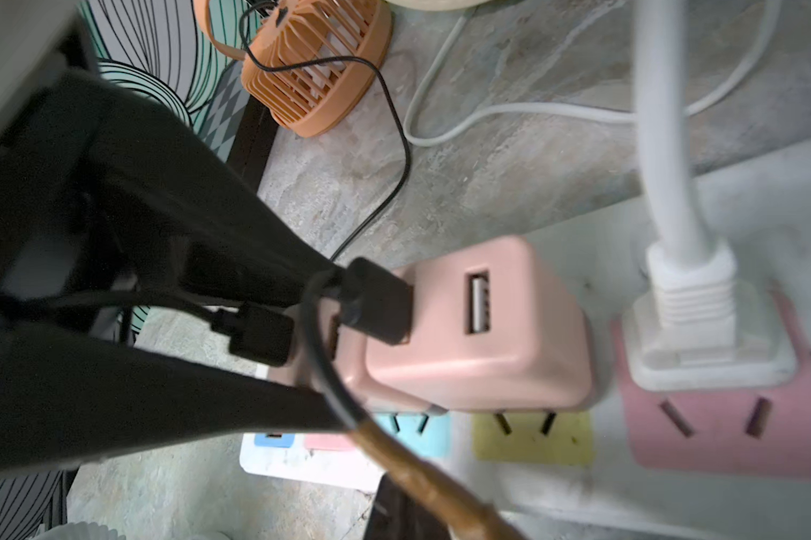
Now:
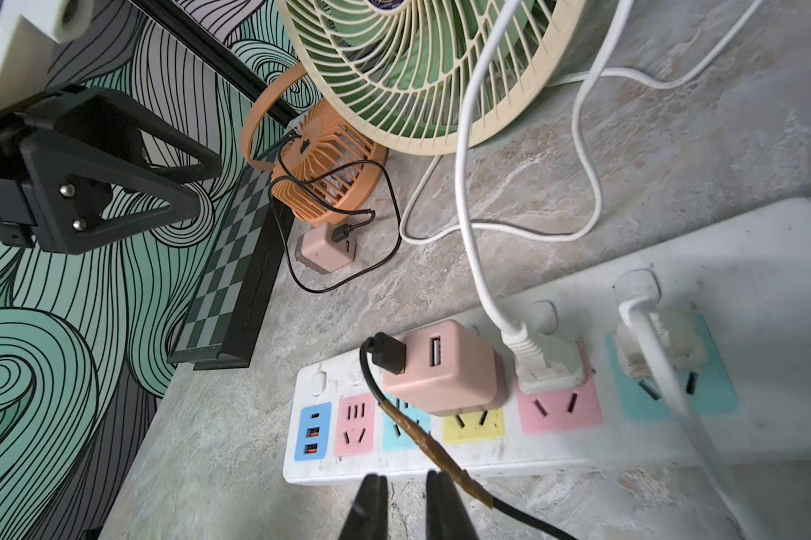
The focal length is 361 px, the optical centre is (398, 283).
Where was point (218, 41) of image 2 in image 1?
out of view
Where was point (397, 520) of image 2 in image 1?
hidden
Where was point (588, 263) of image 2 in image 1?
[716, 153]
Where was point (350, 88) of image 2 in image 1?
out of view
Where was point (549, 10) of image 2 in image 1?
out of view
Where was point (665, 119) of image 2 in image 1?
out of view
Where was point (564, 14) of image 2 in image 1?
out of view
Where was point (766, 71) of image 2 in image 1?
out of view
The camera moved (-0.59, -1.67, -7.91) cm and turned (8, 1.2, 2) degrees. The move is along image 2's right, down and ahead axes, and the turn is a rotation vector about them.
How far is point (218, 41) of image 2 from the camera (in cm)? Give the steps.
Match in image 1: out of view, so can't triangulate
Estimated depth: about 62.2 cm
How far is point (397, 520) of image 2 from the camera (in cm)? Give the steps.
Match in image 1: hidden, so can't triangulate
Estimated depth: about 22.7 cm
